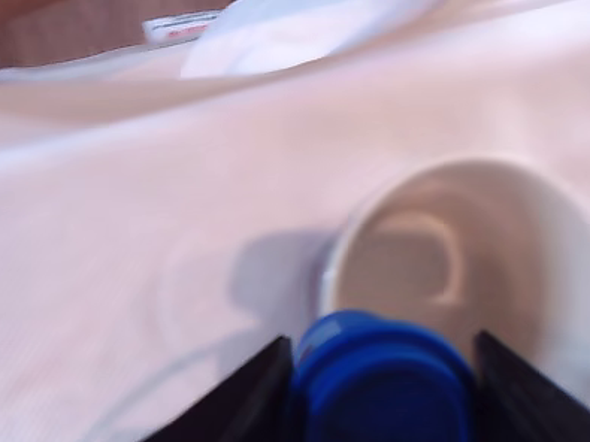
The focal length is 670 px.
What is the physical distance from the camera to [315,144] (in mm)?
244

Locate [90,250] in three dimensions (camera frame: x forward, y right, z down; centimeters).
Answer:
(23.3, -6.8, 1.0)

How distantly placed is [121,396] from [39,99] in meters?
0.105

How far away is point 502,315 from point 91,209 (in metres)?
0.146

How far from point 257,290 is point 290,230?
0.079 ft

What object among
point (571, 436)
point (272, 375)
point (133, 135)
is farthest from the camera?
point (133, 135)

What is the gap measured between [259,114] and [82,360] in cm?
10.2

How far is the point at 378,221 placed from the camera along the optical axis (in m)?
0.244

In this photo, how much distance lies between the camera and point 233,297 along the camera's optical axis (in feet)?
0.787

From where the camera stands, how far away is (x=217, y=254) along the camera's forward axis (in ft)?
0.784

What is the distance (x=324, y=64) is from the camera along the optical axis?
252 millimetres

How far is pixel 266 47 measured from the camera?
1.168ft

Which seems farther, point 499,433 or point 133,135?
point 133,135

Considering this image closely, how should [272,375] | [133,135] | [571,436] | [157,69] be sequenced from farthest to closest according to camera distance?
[157,69] → [133,135] → [272,375] → [571,436]

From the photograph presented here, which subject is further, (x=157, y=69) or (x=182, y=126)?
(x=157, y=69)

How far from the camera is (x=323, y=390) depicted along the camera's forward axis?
0.341 ft

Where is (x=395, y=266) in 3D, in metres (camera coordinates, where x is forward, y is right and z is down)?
(0.246, 0.037, 0.017)

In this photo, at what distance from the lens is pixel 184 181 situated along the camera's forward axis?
0.779 feet

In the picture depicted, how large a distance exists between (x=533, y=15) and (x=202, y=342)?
0.590 ft

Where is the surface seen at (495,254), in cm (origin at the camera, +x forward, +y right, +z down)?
(23.3, 7.0, 1.2)

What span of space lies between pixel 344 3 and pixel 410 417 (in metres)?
0.305

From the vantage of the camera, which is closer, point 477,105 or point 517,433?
point 517,433

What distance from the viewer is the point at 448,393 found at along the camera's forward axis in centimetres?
10.5
